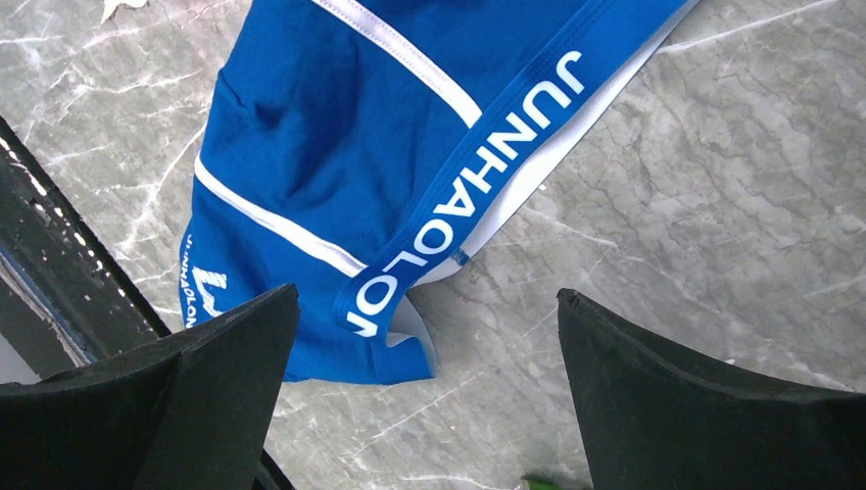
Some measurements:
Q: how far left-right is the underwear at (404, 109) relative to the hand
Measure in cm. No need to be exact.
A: 1 centimetre to the left
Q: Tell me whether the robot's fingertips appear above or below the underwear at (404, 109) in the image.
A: below
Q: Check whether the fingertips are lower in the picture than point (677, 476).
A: no
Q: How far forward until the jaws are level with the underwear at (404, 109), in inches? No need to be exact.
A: 4 inches
